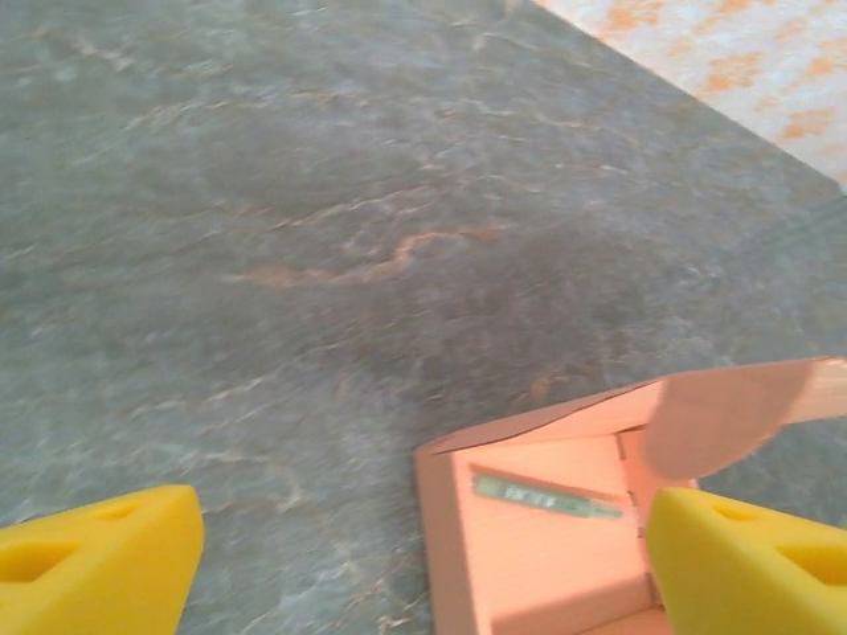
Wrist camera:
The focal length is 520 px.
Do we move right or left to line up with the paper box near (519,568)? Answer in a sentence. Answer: Aligning the TCP with the paper box near (519,568) requires a shift to the right.
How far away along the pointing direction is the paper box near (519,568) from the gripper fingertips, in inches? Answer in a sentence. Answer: The axial distance from the jaws to the paper box near (519,568) is 4.4 inches.
